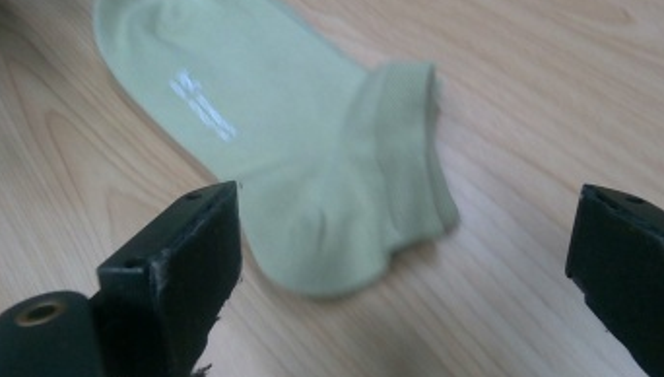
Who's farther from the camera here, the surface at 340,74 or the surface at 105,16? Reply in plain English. Of the surface at 340,74 and the surface at 105,16, the one with the larger depth is the surface at 105,16.
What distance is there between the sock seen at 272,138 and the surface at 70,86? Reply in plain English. The surface at 70,86 lies at a distance from the sock seen at 272,138 of about 11.0 centimeters.
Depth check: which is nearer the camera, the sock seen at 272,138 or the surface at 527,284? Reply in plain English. Out of the sock seen at 272,138 and the surface at 527,284, closest to the camera is the surface at 527,284.
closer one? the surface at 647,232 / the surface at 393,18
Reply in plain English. Looking at the surface at 647,232 and the surface at 393,18, what sits nearer the lens is the surface at 647,232.
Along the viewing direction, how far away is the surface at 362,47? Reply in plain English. The distance between the lens and the surface at 362,47 is 19.9 centimeters.
